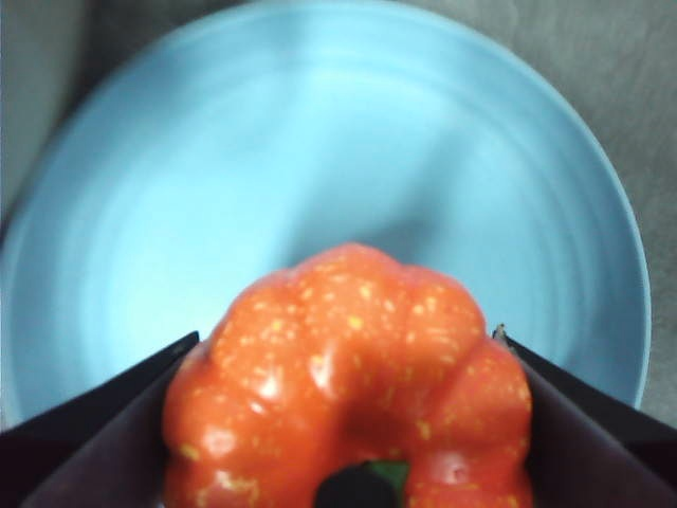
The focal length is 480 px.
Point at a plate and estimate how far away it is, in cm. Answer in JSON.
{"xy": [318, 139], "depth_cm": 17.7}
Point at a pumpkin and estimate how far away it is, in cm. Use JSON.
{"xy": [349, 382], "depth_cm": 8.2}
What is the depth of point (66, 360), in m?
0.16
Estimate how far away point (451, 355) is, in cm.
8.8
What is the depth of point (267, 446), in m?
0.08
